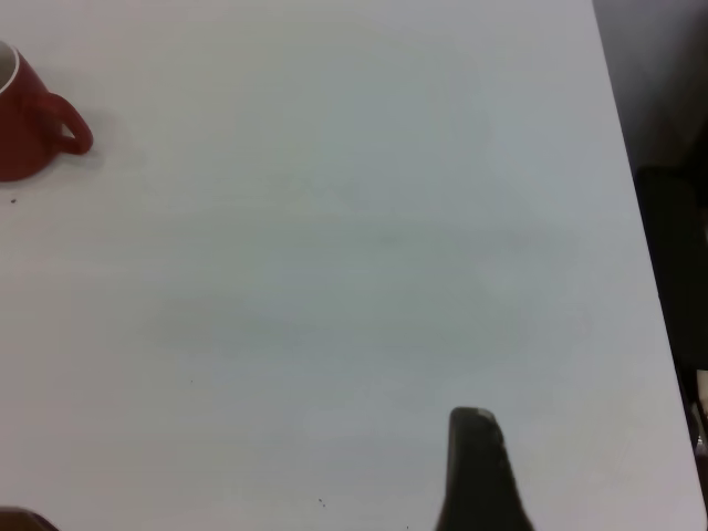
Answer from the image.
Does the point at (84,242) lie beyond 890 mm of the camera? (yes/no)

no

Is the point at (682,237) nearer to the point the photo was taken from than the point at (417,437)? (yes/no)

no

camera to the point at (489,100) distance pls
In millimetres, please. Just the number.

622

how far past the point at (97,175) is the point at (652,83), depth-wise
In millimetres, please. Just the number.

485

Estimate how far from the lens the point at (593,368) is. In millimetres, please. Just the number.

493

